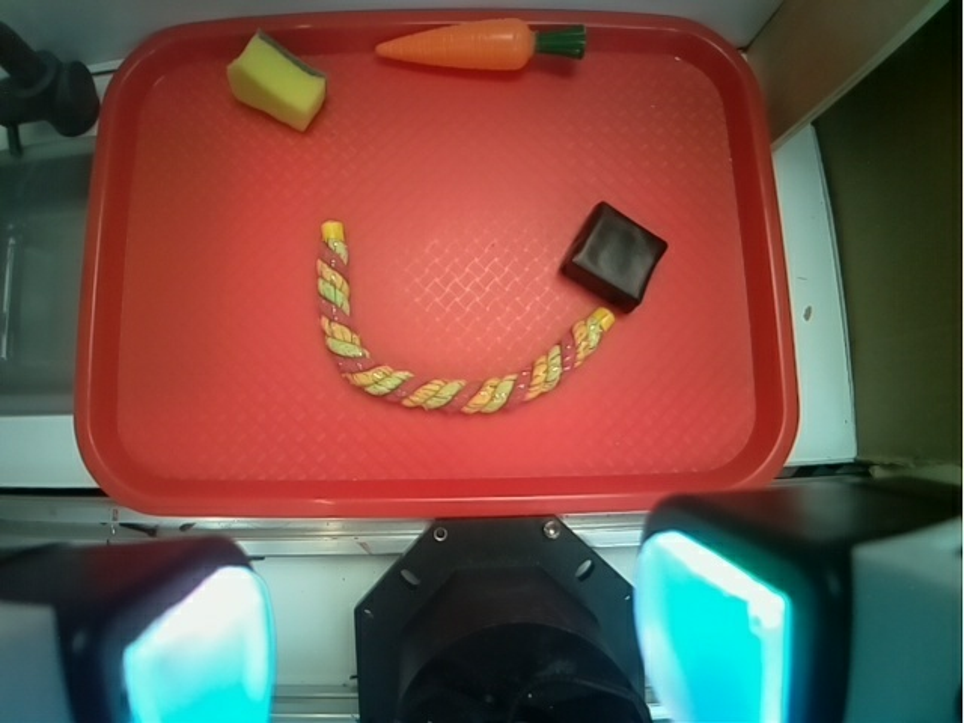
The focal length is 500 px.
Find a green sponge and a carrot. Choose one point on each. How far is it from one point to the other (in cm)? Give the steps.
Green sponge: at (277, 80), depth ≈ 26.8 cm
Carrot: at (476, 45), depth ≈ 28.2 cm
Offset across the image ≈ 11.5 cm
Depth offset = 28.2 - 26.8 = 1.4 cm
Straight-line distance = sqrt(offset across the image^2 + depth offset^2) = sqrt(11.5^2 + 1.4^2) = 11.6 cm
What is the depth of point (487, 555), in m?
0.252
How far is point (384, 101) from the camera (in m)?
0.295
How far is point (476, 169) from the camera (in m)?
0.291
